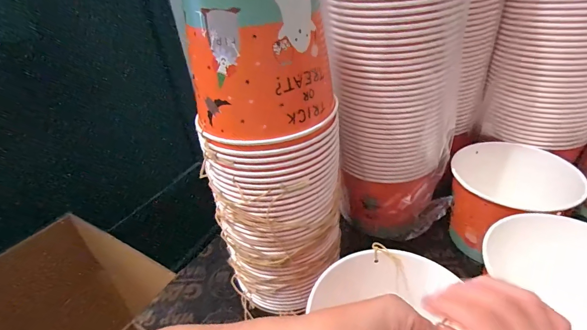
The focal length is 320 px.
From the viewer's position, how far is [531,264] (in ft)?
1.225

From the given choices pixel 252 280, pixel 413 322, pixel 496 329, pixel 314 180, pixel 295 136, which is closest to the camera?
pixel 496 329

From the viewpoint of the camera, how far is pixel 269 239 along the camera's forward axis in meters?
0.382

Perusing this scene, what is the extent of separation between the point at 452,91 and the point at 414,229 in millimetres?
226

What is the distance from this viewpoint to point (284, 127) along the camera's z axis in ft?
1.012

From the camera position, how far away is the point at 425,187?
0.482 metres

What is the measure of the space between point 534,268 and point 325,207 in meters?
0.246

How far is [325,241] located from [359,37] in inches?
10.18

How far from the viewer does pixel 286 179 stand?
335 mm

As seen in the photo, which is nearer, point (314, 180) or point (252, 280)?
point (314, 180)

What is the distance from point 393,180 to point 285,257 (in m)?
0.195

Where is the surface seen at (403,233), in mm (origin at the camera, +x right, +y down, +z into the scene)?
(179, 112, 528)

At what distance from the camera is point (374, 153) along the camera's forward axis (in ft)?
1.413

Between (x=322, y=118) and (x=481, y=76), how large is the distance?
33.8cm

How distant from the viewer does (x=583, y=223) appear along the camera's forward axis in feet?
1.196

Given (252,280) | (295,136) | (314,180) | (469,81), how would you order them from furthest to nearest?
(469,81), (252,280), (314,180), (295,136)

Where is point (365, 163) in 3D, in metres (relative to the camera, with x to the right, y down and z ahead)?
(0.100, -0.002, 0.449)

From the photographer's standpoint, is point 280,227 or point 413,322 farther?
point 280,227

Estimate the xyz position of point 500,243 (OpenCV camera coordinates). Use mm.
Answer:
(249, 94, 391)

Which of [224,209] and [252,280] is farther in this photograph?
[252,280]

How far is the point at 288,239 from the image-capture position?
38.3 centimetres

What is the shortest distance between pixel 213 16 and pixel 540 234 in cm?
42.4

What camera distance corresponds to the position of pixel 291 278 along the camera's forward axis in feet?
1.397
